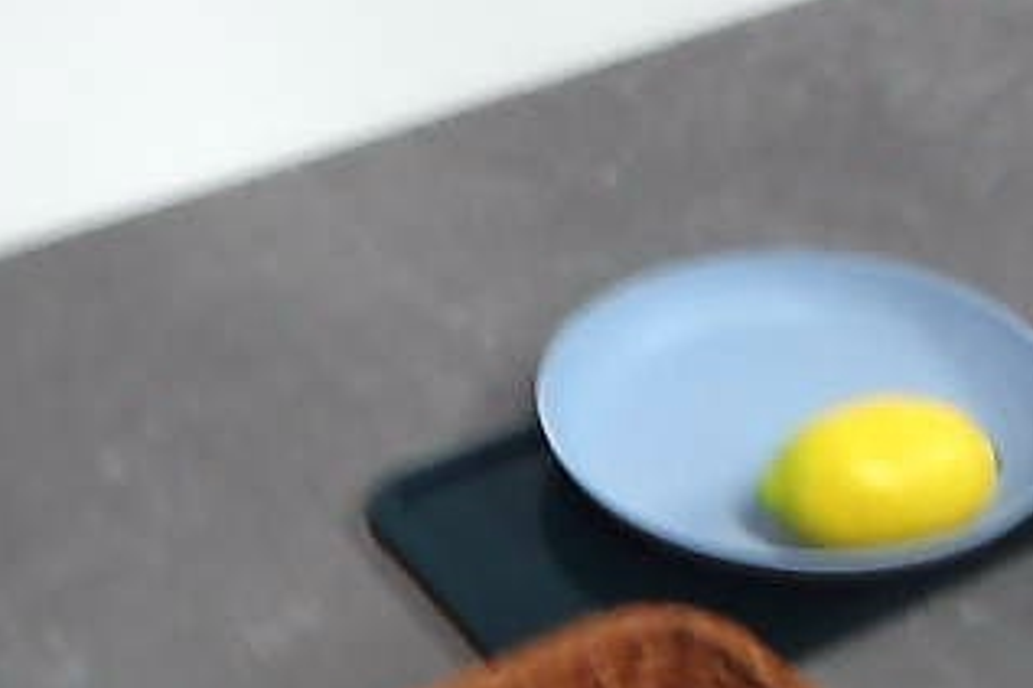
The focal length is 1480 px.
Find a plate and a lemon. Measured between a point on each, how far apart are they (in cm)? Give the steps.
Plate: pixel (682, 379), depth ≈ 62.6 cm
Lemon: pixel (884, 471), depth ≈ 50.0 cm
Offset in the image plane ≈ 6.1 cm
Depth offset = 62.6 - 50.0 = 12.6 cm
Total distance = √(offset in the image plane² + depth offset²) = √(6.1² + 12.6²) = 14.0 cm
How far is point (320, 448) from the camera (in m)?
0.62
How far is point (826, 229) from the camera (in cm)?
72.0
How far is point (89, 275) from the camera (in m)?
0.75
